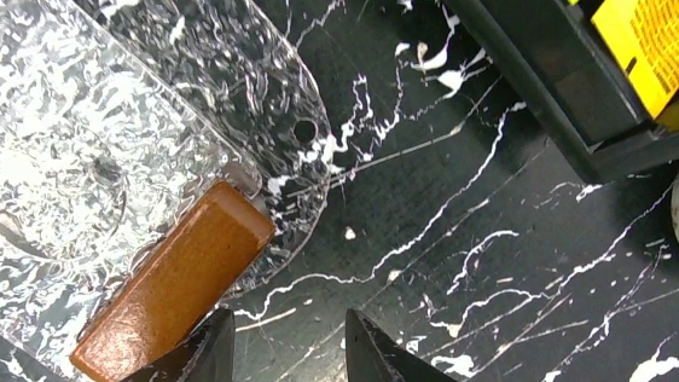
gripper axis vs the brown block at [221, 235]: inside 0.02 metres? no
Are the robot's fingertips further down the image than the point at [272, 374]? no
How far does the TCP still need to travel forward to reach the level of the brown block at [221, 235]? 0.014 metres
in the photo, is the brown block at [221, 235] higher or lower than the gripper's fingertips higher
